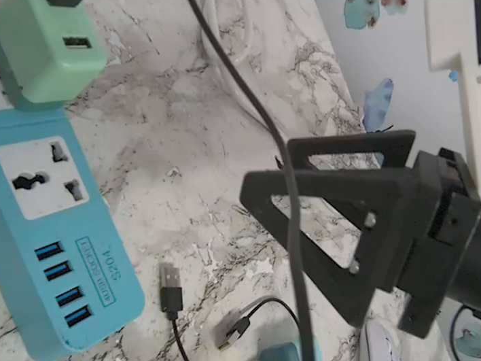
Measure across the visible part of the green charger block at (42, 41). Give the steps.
Actual size ≈ 4.1 cm
Edge pixels: (6, 63), (88, 15)
Apparent size = sqrt((88 - 6)^2 + (63 - 15)^2) = 95 px
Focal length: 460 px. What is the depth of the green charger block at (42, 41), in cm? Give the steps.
Distance = focal length * actual size / apparent size = 460 * 4.1 / 95 = 19.9 cm
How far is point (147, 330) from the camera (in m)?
0.276
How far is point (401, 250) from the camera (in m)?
0.175
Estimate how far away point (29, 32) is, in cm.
19.4
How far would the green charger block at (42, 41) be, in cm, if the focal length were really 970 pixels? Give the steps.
Distance = focal length * actual size / apparent size = 970 * 4.1 / 95 = 41.9 cm
